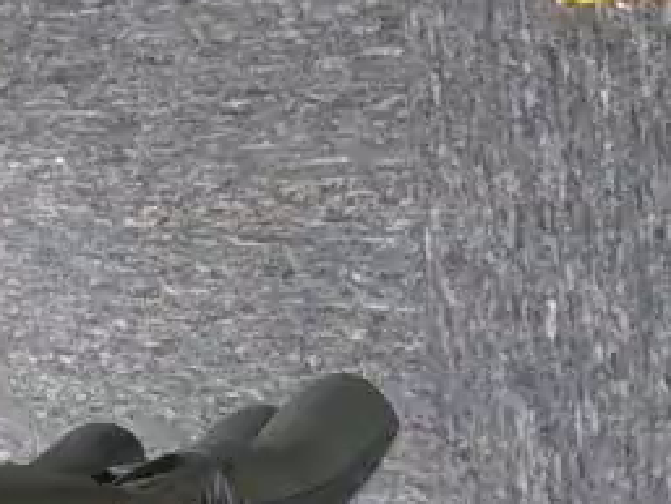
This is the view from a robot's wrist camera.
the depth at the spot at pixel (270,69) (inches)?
About 30.6 in from the camera.

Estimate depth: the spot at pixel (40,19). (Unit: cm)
Estimated at 91.3 cm.

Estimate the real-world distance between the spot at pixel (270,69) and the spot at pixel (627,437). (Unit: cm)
I'd say 32.2 cm.

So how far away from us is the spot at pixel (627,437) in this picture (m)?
0.672 m or so.

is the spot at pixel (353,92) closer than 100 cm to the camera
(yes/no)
yes

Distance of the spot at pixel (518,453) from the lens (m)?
The camera is 0.717 m from the spot at pixel (518,453).

